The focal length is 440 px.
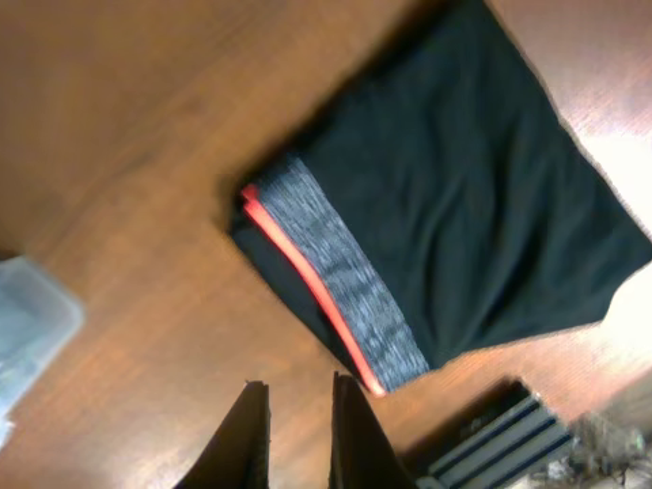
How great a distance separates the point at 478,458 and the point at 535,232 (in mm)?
190

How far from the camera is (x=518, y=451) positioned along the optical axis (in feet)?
1.171

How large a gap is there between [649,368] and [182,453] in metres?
0.383

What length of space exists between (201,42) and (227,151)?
72mm

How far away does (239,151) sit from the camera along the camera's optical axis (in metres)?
0.302

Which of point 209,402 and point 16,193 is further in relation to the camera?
point 209,402

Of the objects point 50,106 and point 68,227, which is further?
point 68,227

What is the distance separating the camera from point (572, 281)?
0.981ft

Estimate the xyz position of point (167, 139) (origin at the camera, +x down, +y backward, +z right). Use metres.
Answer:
(-0.073, -0.297, -0.110)

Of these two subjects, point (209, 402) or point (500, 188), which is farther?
point (209, 402)

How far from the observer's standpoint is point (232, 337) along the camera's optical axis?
342 mm

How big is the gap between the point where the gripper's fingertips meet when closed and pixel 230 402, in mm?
291

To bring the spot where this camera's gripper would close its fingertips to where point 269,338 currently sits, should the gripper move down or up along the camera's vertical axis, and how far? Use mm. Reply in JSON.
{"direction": "down", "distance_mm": 40}

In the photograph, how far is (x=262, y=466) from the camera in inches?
3.15

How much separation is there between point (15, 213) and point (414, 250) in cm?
29.2

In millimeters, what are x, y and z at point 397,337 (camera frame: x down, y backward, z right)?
(64, -307, 48)

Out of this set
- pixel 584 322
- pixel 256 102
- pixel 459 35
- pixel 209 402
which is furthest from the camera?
pixel 209 402

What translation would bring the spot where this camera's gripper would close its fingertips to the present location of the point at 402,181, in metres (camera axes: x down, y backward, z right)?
(-0.075, -0.195, 0.058)

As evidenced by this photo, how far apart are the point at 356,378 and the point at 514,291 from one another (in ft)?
0.436

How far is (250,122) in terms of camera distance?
29.7 cm

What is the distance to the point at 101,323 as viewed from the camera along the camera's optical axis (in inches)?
13.19

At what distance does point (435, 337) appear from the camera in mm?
308

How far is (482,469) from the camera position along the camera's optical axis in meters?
0.360

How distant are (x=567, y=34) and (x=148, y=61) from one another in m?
0.269

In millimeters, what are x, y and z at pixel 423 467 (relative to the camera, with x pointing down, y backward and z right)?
(186, -374, 80)

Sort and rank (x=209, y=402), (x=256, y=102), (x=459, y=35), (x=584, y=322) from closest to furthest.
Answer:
(x=459, y=35)
(x=256, y=102)
(x=584, y=322)
(x=209, y=402)

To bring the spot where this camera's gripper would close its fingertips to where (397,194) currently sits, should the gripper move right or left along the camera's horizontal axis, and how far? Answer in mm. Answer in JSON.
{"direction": "right", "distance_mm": 55}
